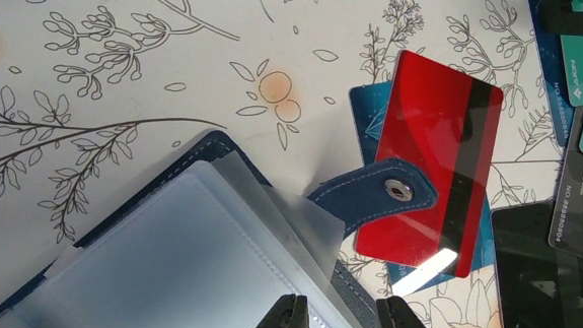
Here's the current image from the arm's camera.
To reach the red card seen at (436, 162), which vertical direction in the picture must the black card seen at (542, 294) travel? up
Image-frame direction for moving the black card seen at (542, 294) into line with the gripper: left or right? left
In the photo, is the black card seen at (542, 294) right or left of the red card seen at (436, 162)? right
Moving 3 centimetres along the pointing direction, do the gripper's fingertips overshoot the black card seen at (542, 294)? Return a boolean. false
